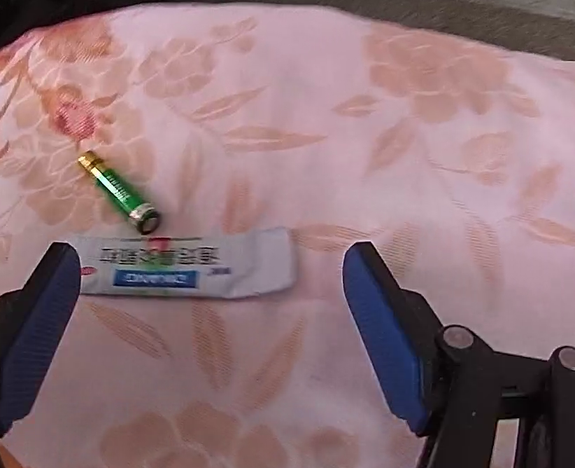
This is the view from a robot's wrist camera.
**Question:** Checking: how far is point column 70, row 444 from my camera right now? Answer in a sentence.
**Answer:** The photo places point column 70, row 444 at a depth of 10.2 cm.

**Question:** nearer the camera? point column 505, row 202 or point column 357, row 29
Answer in a sentence.
**Answer:** Of the two, point column 505, row 202 and point column 357, row 29, the one nearest the camera is point column 505, row 202.

**Question:** For my depth test, please say which of point column 41, row 254 and point column 253, row 43 is the farther object. Answer in a sentence.
**Answer:** Ranking point column 41, row 254 and point column 253, row 43 by depth, the farther comes out as point column 253, row 43.

